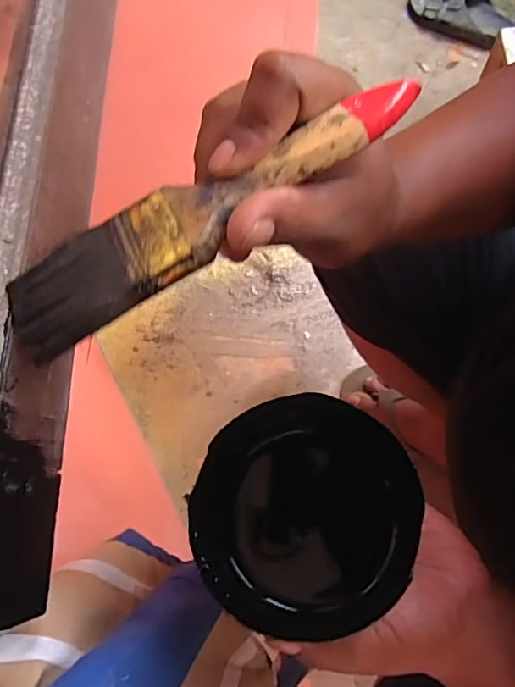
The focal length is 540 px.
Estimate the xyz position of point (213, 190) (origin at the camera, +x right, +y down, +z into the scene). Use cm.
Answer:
(-1.6, -6.0, 20.7)

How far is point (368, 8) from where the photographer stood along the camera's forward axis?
1153 mm

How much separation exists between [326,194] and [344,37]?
111.0cm

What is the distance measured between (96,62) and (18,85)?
80 mm

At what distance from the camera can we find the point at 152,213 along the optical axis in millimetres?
212

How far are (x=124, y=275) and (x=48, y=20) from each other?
0.148 meters

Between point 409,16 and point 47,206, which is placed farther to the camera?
point 409,16

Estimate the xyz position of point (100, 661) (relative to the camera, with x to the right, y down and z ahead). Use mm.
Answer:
(-70, 143, 258)

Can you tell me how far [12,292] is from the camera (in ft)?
0.709

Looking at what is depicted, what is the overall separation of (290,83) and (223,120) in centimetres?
3.3

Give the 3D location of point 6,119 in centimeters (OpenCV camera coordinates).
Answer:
(-10.8, -9.8, 23.7)

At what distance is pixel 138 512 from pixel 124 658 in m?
0.533

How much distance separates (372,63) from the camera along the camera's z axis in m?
1.121

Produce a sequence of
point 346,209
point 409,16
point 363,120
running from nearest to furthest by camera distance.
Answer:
point 363,120, point 346,209, point 409,16

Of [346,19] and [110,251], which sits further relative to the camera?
[346,19]

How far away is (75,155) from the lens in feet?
0.896

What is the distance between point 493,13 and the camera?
106.1 centimetres

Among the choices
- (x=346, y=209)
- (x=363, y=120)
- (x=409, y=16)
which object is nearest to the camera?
(x=363, y=120)

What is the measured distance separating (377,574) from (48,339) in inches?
5.71

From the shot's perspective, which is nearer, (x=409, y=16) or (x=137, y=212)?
(x=137, y=212)

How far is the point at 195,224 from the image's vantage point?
203mm

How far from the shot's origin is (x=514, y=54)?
0.803 m

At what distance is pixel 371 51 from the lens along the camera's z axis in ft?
3.704
